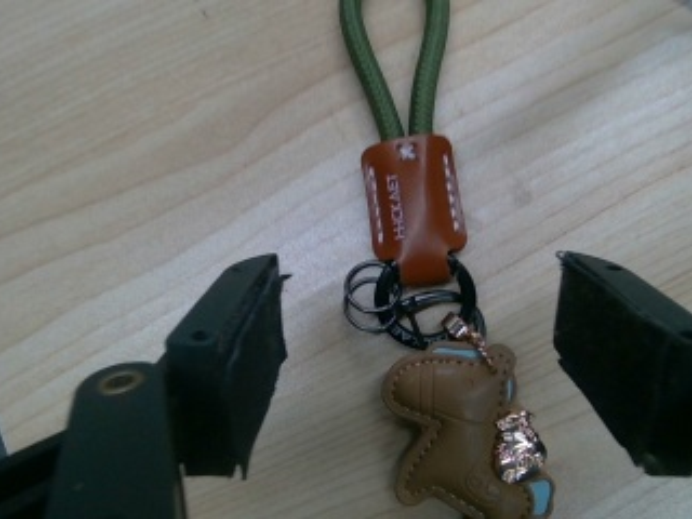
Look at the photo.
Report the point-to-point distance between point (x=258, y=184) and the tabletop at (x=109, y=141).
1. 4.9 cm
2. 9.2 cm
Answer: 1
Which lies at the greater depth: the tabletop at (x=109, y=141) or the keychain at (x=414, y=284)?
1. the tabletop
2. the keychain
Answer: 1
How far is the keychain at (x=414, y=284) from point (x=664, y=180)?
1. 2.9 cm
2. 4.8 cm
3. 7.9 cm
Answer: 3
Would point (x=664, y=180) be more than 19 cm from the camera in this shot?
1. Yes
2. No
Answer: 2
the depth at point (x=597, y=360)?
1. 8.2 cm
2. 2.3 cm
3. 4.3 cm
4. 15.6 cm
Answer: 1
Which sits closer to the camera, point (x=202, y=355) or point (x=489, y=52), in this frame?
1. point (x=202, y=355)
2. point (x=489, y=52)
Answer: 1
